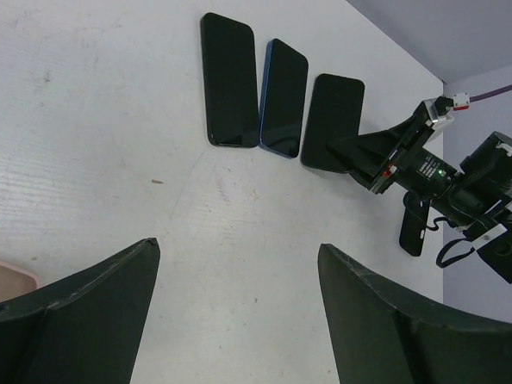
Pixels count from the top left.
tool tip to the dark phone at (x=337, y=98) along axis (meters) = 0.378
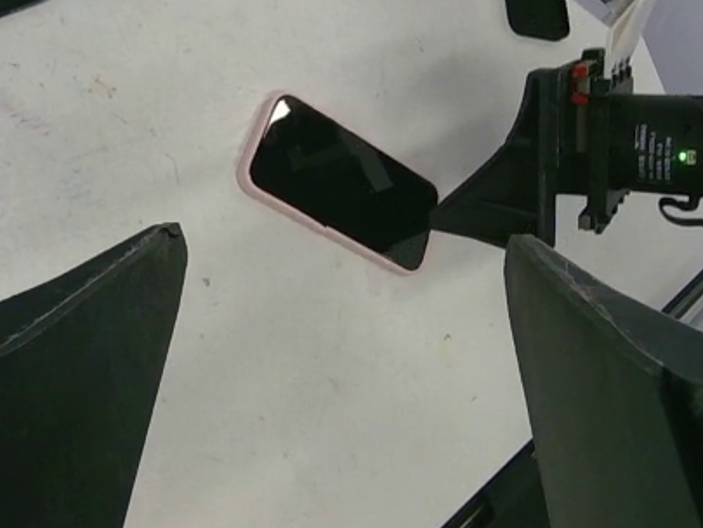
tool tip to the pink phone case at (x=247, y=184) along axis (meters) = 0.180
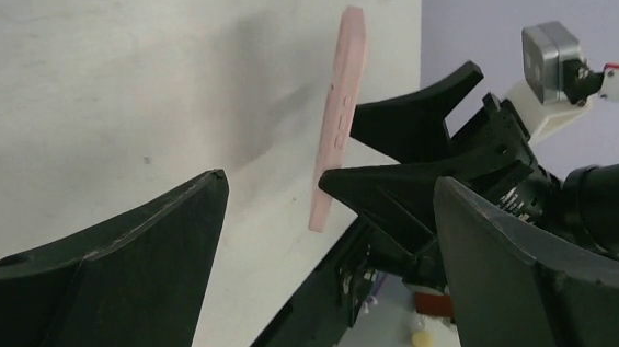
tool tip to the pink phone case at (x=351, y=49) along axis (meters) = 0.103
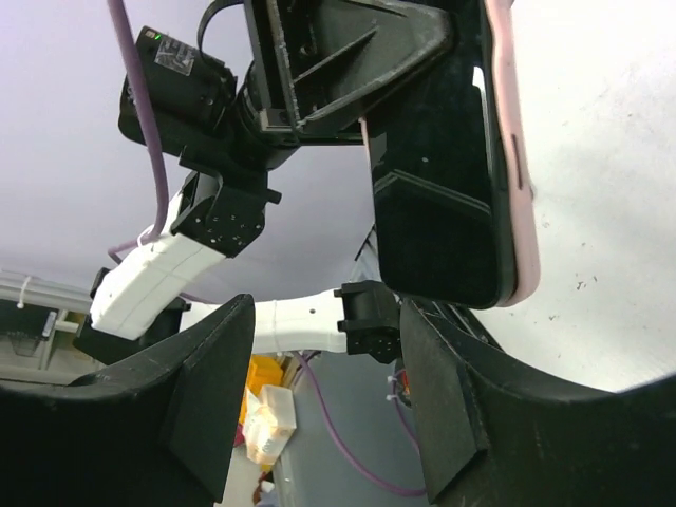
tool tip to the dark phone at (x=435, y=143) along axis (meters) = 0.051
